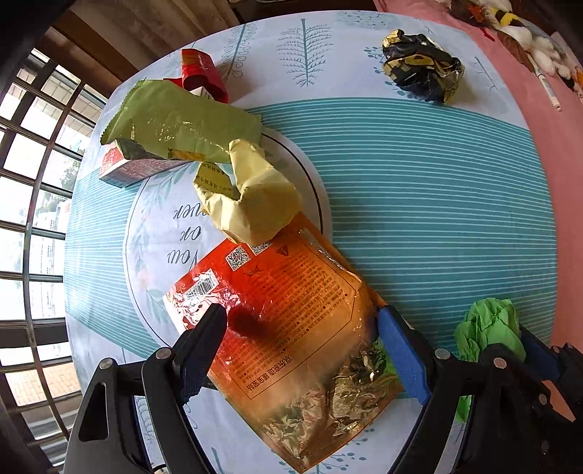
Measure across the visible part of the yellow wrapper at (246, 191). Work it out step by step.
Real size ≈ 4.0 cm
Edge pixels: (212, 221), (275, 168)
Size in the image = √((275 - 212)² + (221 - 168)²) = 82 px
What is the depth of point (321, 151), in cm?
14.4
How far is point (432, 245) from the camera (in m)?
0.126
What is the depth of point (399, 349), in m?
0.085
